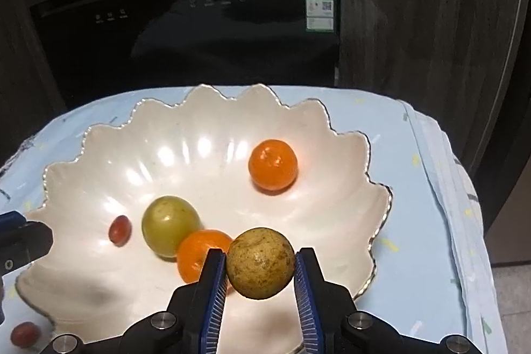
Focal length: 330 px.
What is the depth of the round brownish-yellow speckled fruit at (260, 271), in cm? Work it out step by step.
True size: about 2.6 cm
Edges: (260, 227), (260, 299)
Apparent size = 299 - 227 = 72 px
Distance from the camera = focal length * true size / apparent size = 330 * 2.6 / 72 = 11.9 cm
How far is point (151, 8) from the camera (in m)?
0.49
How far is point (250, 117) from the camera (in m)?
0.33
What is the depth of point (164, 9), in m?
0.49
